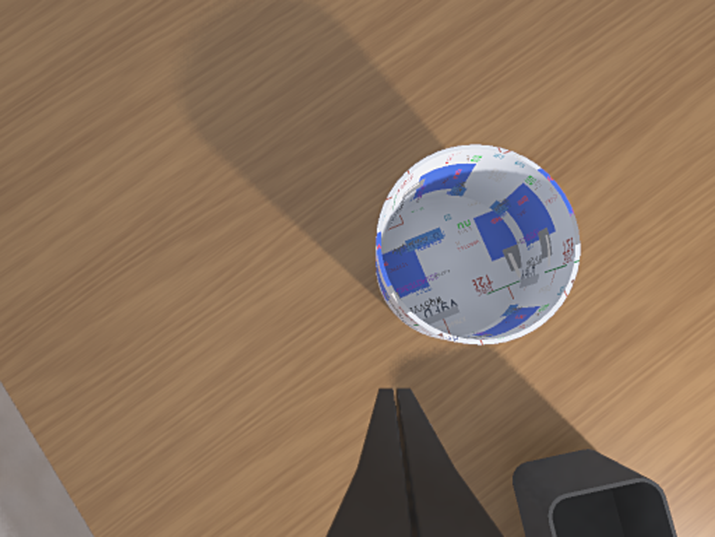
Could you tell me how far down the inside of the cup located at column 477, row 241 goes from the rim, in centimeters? 7
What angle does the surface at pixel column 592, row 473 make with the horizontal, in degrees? 90
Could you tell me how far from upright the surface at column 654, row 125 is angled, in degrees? 90
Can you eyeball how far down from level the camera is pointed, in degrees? 82
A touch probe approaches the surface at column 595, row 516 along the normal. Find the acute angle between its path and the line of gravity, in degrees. 0
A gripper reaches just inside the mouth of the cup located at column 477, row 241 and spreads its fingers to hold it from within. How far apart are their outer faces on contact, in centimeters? 9
